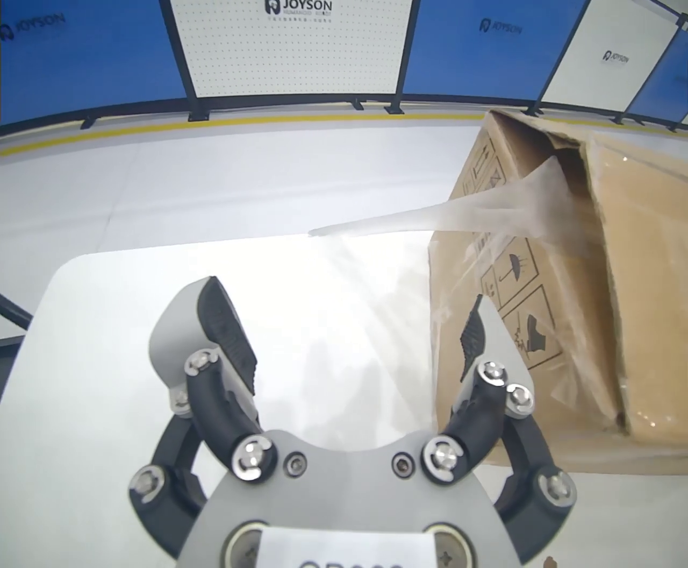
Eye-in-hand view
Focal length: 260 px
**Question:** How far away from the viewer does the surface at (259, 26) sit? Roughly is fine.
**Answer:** About 58 inches.

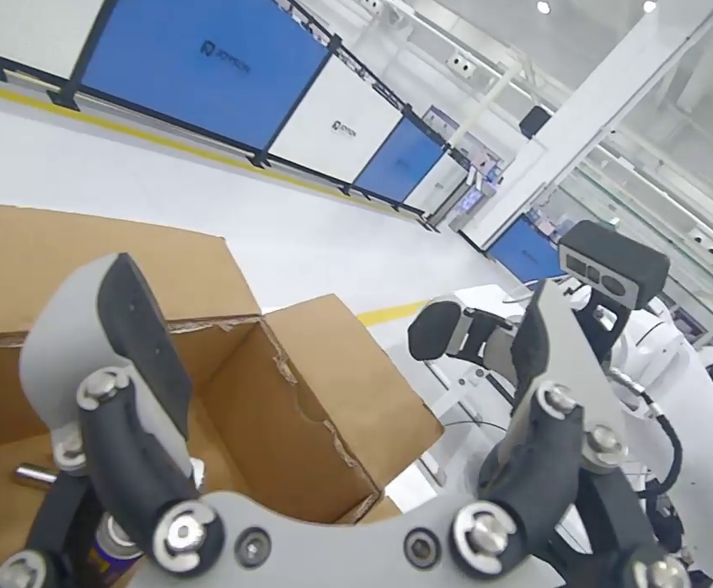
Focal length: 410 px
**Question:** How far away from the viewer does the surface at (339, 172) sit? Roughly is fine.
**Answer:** About 164 inches.

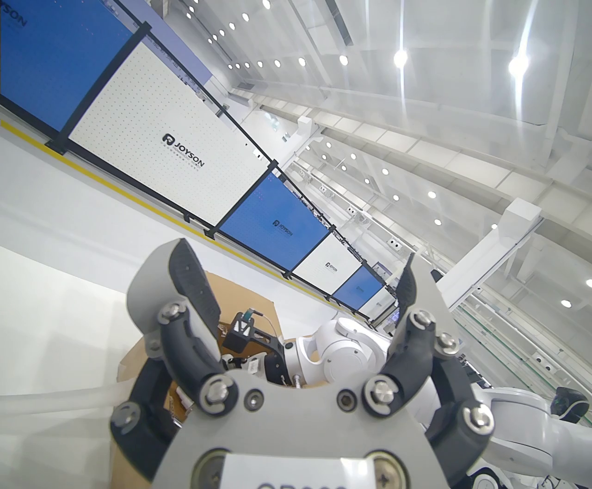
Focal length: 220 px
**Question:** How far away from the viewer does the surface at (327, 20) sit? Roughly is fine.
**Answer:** About 260 inches.

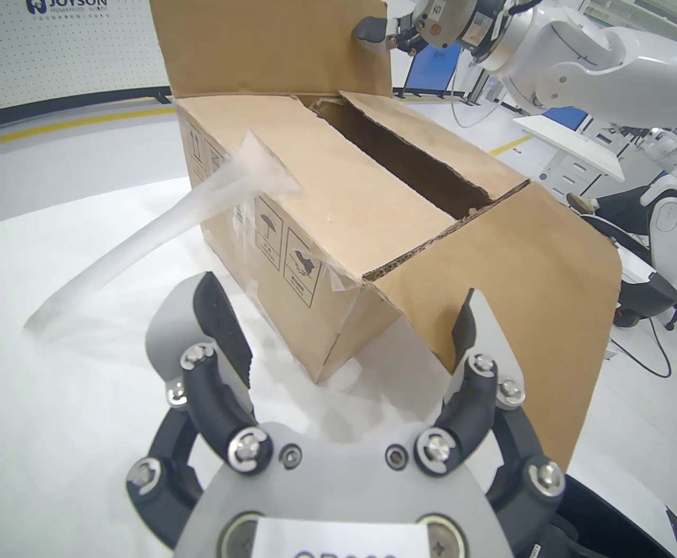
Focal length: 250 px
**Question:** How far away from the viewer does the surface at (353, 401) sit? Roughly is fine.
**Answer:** About 10 inches.

